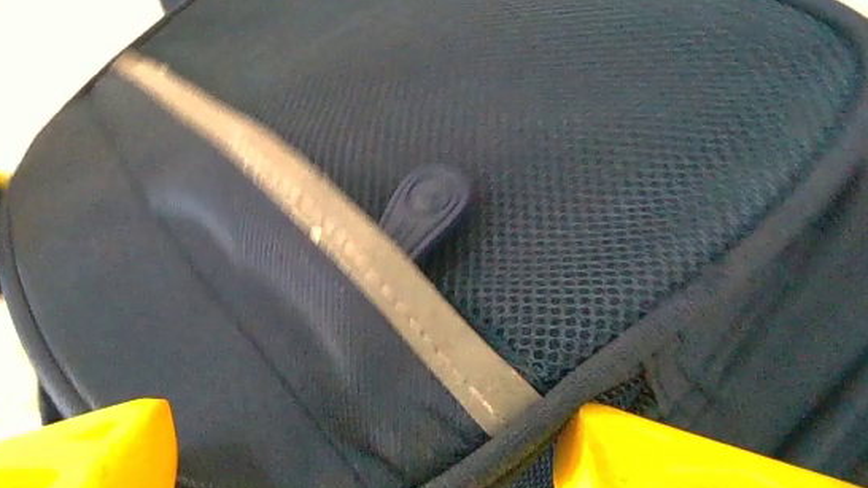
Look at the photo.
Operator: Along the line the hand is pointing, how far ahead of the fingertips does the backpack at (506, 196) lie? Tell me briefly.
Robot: Along the tool axis, the backpack at (506, 196) sits beyond the tool tip by 3 centimetres.
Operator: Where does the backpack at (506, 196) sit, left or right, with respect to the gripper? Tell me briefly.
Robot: Horizontally, the backpack at (506, 196) is offset from the gripper to the right.
